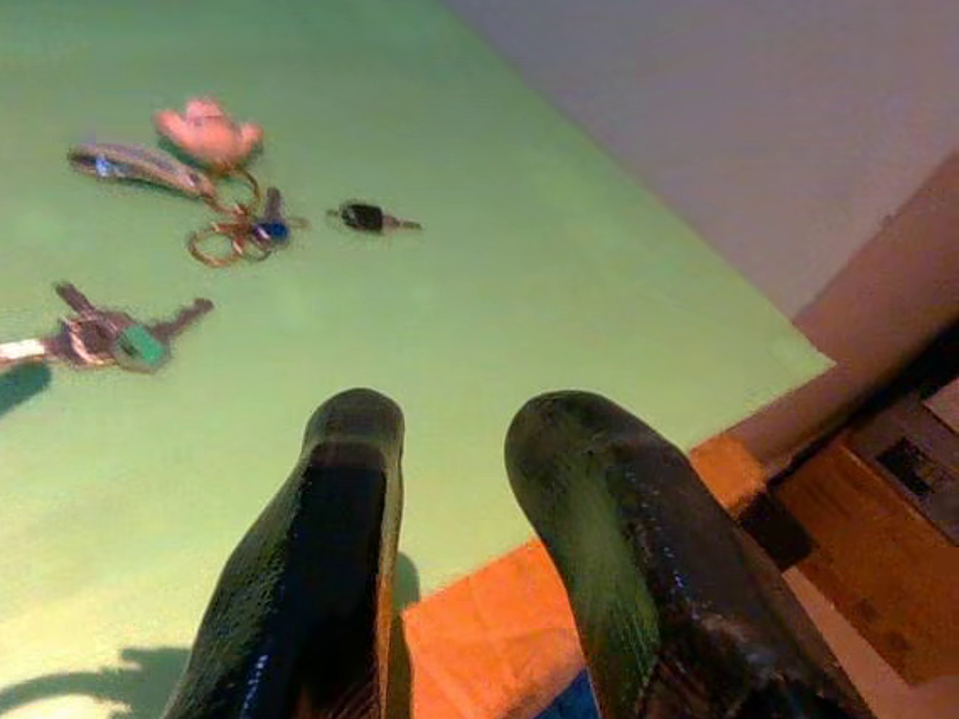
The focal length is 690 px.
Operator: The pink charm at [204, 132] — how wide is it in reality? Tell me briefly.
Robot: Somewhere near 4.0 centimetres.
Operator: How far away from the viewer does the pink charm at [204, 132] sit? Answer in a sentence.
Robot: I'd estimate 32.3 centimetres.
